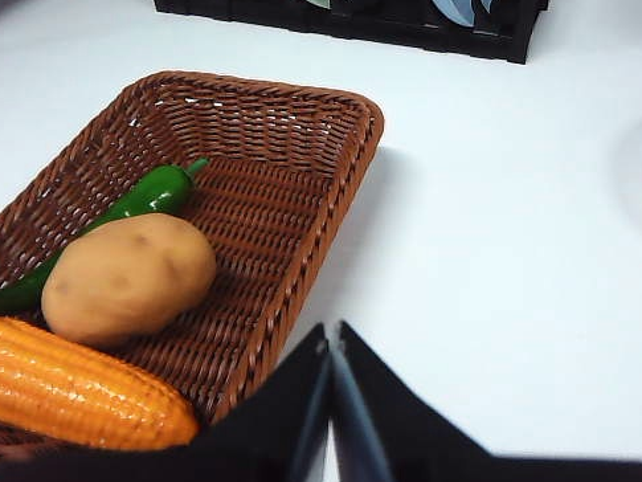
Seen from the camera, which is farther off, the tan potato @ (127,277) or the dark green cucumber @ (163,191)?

dark green cucumber

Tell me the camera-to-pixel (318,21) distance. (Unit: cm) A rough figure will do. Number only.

59

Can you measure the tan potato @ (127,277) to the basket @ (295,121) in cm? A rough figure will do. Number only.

17

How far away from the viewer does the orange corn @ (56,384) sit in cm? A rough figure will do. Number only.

28

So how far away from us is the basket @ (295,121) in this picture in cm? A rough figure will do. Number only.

42

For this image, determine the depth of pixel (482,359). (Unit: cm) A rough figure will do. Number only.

33

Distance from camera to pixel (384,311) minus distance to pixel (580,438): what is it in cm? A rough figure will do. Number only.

6

